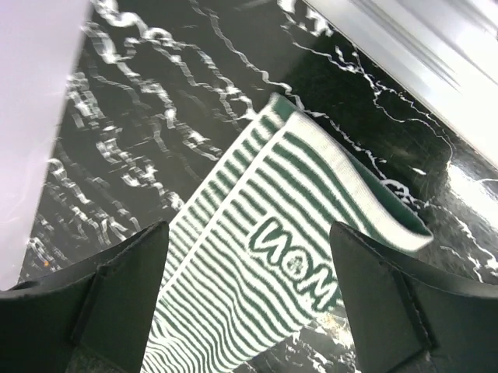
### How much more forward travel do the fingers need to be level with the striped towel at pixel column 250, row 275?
roughly 7.2 centimeters

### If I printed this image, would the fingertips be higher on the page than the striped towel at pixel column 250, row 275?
yes

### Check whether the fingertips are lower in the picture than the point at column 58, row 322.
no

